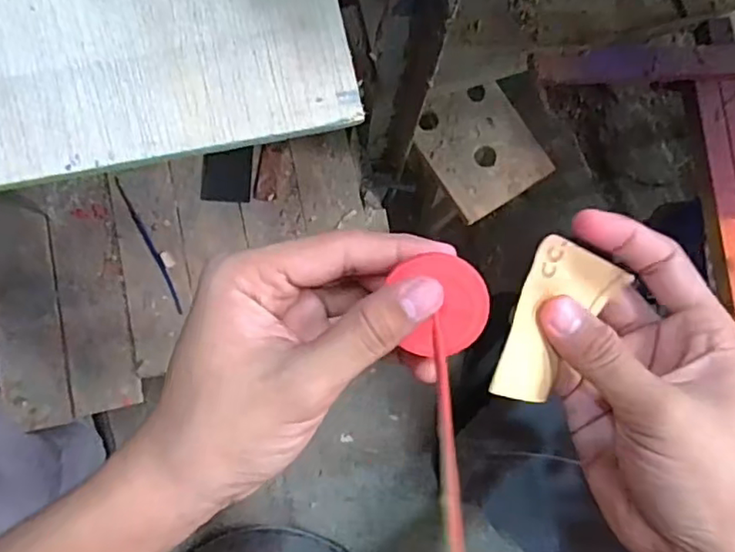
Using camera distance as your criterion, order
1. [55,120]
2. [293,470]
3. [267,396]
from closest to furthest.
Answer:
[55,120] → [267,396] → [293,470]

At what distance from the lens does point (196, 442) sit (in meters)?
0.200

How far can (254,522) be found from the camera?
30.04 inches

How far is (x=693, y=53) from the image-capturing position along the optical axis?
0.420 m

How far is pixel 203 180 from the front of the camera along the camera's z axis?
51.4 centimetres

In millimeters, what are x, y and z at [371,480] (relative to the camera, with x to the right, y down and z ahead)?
(5, 257, 767)

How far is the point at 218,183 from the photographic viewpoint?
513 millimetres

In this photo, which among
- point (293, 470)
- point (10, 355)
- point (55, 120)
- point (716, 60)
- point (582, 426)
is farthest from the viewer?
point (293, 470)

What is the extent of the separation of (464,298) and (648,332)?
9.5cm

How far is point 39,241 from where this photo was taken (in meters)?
0.492

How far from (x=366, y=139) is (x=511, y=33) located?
5.84 inches

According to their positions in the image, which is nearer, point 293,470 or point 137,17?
point 137,17

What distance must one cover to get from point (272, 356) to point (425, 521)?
2.089 feet

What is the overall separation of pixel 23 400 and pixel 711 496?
46.3 centimetres

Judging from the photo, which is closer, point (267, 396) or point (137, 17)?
point (137, 17)

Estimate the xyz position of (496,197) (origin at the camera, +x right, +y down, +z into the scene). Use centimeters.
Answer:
(10.8, -6.6, 51.1)

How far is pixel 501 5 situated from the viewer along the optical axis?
20.10 inches

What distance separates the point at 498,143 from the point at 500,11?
110 mm

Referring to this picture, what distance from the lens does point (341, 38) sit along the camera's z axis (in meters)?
0.180

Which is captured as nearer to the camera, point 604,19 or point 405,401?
point 604,19

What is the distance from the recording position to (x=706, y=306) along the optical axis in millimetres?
242

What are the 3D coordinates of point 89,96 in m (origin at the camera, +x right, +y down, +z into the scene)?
(-0.079, -0.051, 0.174)

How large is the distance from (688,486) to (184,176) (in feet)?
1.422
